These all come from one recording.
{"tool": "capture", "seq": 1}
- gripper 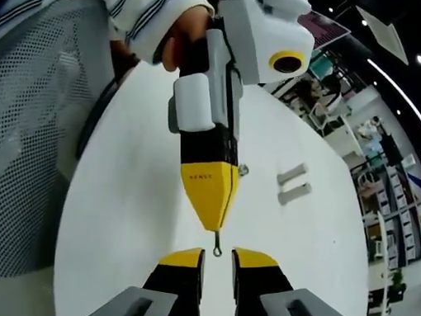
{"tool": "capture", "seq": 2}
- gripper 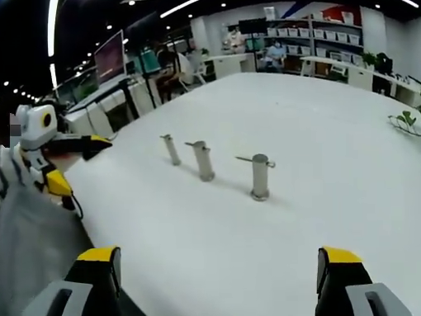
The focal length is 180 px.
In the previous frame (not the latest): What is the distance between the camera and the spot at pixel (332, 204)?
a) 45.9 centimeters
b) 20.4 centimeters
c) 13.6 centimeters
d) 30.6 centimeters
a)
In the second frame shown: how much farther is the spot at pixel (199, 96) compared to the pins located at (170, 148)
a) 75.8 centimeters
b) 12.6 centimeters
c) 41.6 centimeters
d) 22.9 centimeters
c)
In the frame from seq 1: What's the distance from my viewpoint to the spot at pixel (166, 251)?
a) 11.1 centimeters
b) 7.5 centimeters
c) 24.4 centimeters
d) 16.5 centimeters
d)
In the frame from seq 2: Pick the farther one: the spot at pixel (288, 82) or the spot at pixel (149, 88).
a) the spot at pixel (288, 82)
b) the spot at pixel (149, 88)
b)
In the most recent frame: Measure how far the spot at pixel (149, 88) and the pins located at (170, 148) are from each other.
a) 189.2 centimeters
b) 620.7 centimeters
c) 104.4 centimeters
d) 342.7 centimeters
a)
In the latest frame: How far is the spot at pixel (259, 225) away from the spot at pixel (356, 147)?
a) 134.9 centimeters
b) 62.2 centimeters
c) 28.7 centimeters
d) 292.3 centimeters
c)
